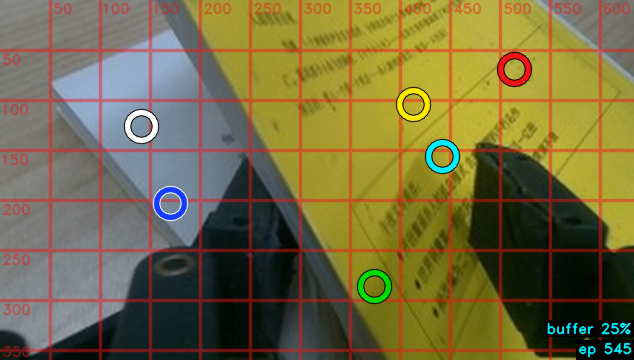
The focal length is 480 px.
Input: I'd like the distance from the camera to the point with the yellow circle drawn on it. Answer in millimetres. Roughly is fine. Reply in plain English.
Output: I'd say 111 mm.
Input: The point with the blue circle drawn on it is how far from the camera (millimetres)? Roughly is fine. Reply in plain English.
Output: The point with the blue circle drawn on it sits about 121 mm away.
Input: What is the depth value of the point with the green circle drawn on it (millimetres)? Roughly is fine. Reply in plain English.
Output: The depth is 82 mm.
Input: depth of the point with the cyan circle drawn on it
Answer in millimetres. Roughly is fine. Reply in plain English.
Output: Roughly 105 mm.
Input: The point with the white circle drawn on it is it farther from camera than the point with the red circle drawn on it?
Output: no
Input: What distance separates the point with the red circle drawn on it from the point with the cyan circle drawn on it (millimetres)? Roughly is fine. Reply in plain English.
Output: The distance is about 68 mm.
